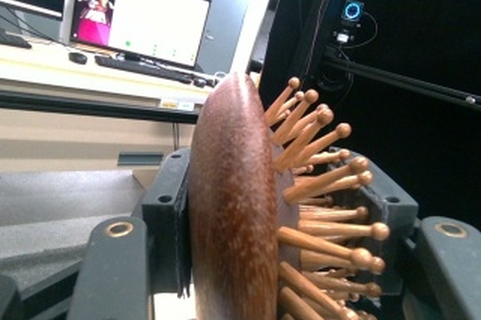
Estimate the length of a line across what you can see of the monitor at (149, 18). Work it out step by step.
Physical size ~ 59.2 cm
Edge pixels: (76, 1), (201, 31)
Size in the image = sqrt((201 - 76)**2 + (31 - 1)**2) = 129 px
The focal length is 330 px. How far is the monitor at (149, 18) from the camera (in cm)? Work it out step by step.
Distance from the camera = focal length * physical size / size in the image = 330 * 59.2 / 129 = 151.4 cm
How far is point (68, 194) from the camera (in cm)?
171.1
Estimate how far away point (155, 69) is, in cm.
153.6
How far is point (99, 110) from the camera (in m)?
0.958
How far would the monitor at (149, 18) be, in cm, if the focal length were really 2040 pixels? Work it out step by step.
Distance from the camera = focal length * physical size / size in the image = 2040 * 59.2 / 129 = 936.2 cm
